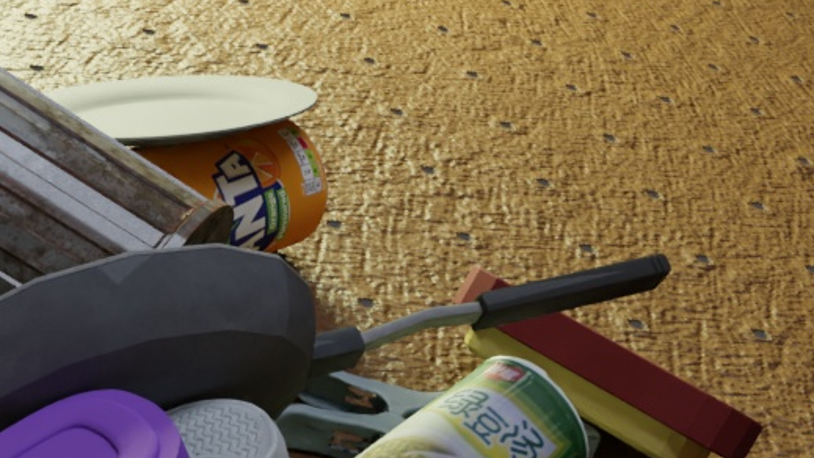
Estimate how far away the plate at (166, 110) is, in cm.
80.8
